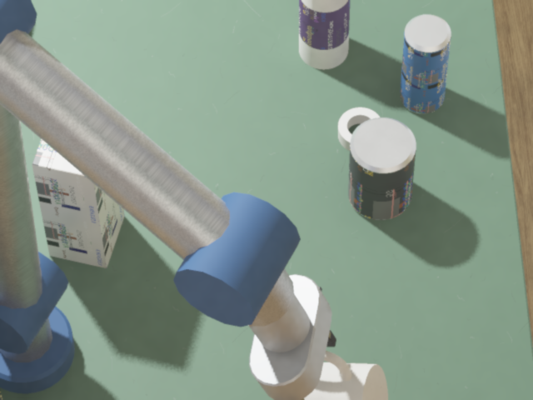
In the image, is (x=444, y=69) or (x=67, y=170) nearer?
(x=67, y=170)

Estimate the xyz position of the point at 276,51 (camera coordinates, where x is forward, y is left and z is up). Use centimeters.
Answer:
(261.2, -1.3, 18.0)

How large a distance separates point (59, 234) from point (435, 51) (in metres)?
0.473

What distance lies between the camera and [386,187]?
7.945 ft

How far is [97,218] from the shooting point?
7.754 ft

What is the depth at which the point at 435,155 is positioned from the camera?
253.1 centimetres

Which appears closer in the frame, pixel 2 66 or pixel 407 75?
pixel 2 66

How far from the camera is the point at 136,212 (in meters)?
1.865

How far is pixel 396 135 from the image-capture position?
2.415 meters

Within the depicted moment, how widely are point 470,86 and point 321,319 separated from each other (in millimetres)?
658

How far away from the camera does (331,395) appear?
2096mm

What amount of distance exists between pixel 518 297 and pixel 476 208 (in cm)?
12.4

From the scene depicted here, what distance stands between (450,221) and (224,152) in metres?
0.278

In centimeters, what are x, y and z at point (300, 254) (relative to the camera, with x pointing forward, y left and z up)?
(246.3, -3.8, -6.2)

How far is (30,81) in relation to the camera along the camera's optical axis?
6.050ft

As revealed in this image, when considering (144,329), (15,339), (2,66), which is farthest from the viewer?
(144,329)

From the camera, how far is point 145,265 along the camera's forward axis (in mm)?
2458
